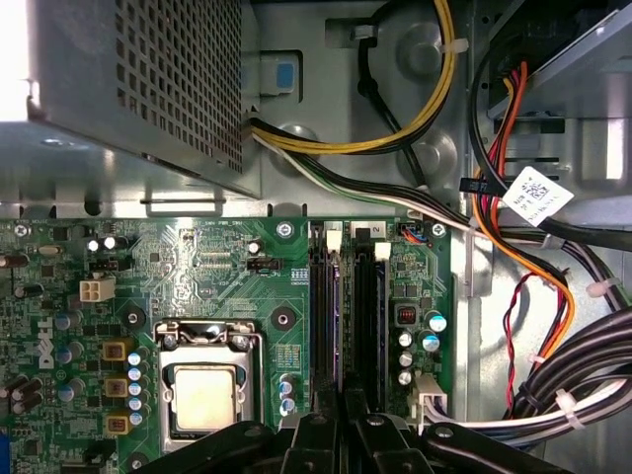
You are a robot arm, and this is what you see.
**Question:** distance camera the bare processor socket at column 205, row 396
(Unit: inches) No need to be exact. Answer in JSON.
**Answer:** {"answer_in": 7}

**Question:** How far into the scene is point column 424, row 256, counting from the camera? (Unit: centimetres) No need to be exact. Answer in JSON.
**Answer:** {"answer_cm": 19}

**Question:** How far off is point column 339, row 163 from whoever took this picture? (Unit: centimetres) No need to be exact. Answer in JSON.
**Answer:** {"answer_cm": 19}

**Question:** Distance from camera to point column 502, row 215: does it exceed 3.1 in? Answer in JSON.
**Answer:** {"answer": true}

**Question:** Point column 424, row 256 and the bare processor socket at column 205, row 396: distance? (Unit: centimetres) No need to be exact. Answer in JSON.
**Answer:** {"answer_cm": 12}

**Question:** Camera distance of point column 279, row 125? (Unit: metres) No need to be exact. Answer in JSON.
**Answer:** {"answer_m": 0.20}

